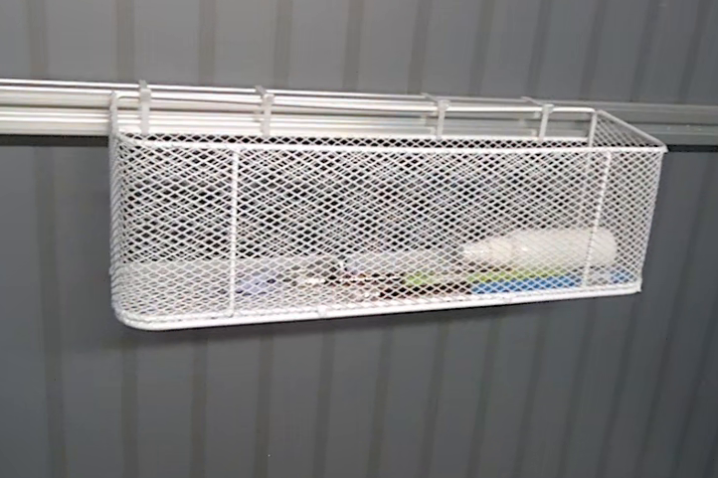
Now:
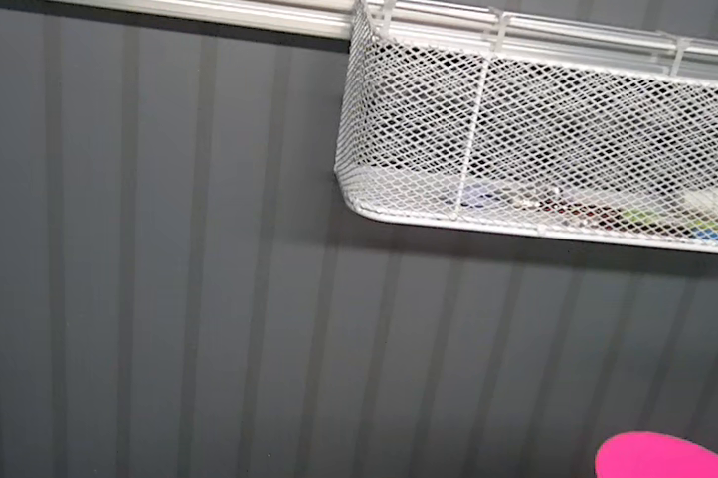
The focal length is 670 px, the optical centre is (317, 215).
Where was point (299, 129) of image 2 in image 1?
[73, 231]
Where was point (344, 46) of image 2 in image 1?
[104, 142]
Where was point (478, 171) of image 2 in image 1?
[247, 263]
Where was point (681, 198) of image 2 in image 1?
[461, 250]
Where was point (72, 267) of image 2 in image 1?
out of view
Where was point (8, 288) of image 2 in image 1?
out of view
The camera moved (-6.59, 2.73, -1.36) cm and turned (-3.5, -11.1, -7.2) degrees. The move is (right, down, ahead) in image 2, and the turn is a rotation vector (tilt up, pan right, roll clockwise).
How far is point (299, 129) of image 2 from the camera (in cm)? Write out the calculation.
In image 1: (73, 231)
Lens distortion: small
Without the rotation = (73, 231) rotated by (3.5, 11.1, 7.2) degrees = (214, 169)
Parallax in x = 214 − 299 = -85 px
Pixels from centre = 214 − 317 = -103 px
Depth = (focal length × move right − pixels from centre × move ahead) ÷ parallax = (670 × (-6.59) − (-103) × (-1.36)) ÷ (-85) = (-4415.3 − 140.08) ÷ (-85) = -4555.38 ÷ (-85) = 53.6 cm
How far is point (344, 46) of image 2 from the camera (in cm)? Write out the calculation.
In image 1: (104, 142)
Lens distortion: small, but non-square pixels can throw off triangulation
Depth ≈ 51.0 cm
